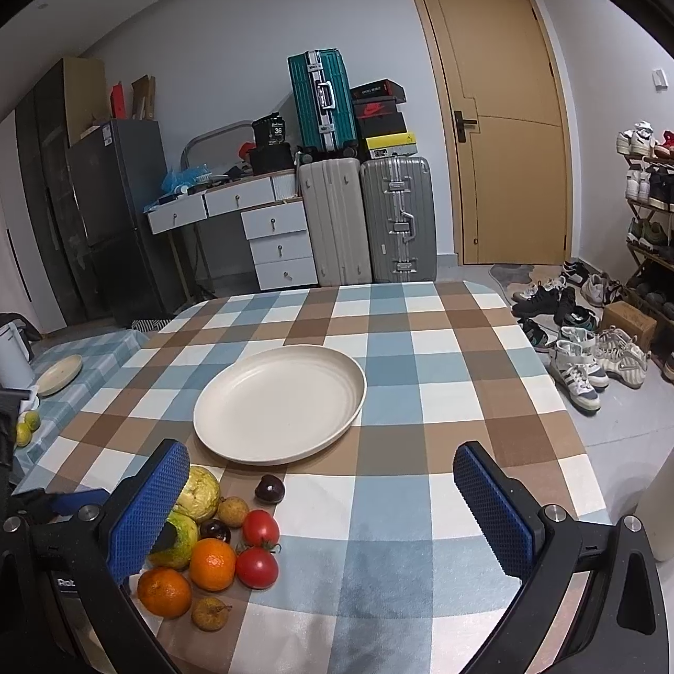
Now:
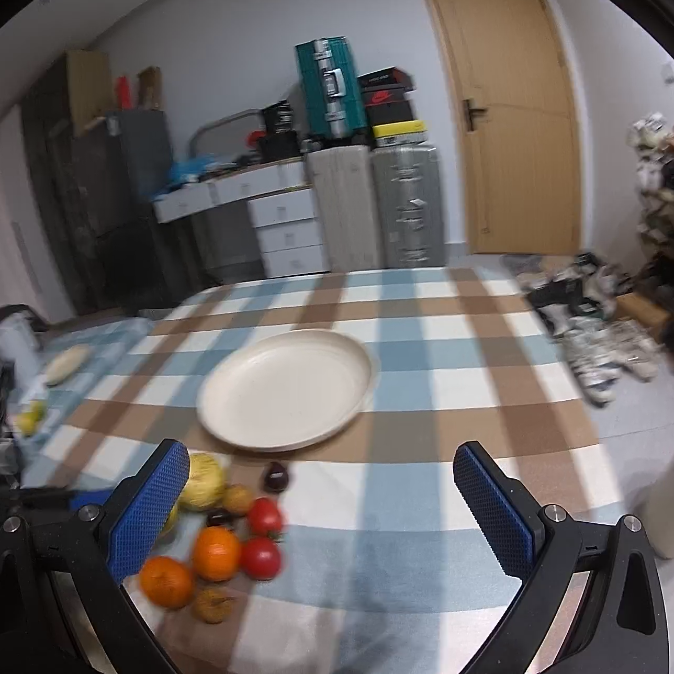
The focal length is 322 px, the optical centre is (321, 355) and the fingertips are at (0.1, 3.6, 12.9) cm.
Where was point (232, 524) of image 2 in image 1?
[228, 535]
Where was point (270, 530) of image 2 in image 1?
[265, 541]
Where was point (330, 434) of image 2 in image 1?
[322, 447]
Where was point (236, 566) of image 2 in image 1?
[232, 576]
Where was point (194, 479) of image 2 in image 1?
[190, 491]
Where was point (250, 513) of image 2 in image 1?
[245, 525]
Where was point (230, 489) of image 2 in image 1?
[225, 501]
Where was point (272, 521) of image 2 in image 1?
[266, 532]
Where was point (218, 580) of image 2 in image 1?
[215, 589]
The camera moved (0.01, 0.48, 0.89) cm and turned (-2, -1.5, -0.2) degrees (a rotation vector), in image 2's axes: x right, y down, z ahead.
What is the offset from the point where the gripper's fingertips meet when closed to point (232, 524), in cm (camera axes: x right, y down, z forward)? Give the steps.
In image 1: (228, 535)
Lens distortion: too large to triangulate
Depth: about 23.4 cm
Right of the camera: about -7.4 cm
Down from the camera: about 14.0 cm
Offset = (right, down, depth) - fingertips = (-7.4, 14.0, 23.4) - (0.1, 3.6, 12.9) = (-7.5, 10.4, 10.5) cm
Between the fingers? no
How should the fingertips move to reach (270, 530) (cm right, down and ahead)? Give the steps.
In image 1: (265, 541)
Lens distortion: too large to triangulate
Depth: about 21.8 cm
Right of the camera: about -3.9 cm
Down from the camera: about 13.3 cm
Offset = (right, down, depth) - fingertips = (-3.9, 13.3, 21.8) - (0.1, 3.6, 12.9) = (-4.0, 9.7, 8.9) cm
Between the fingers? no
